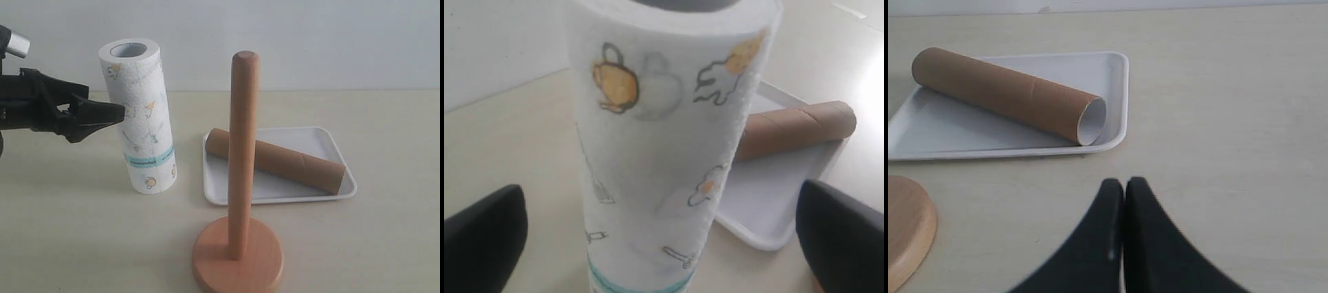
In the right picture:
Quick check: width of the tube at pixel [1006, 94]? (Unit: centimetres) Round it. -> around 5 centimetres
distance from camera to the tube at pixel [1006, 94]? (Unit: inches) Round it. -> around 16 inches
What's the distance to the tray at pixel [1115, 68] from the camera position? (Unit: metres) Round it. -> around 0.52 metres
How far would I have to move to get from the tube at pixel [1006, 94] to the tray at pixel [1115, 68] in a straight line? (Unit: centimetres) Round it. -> around 15 centimetres
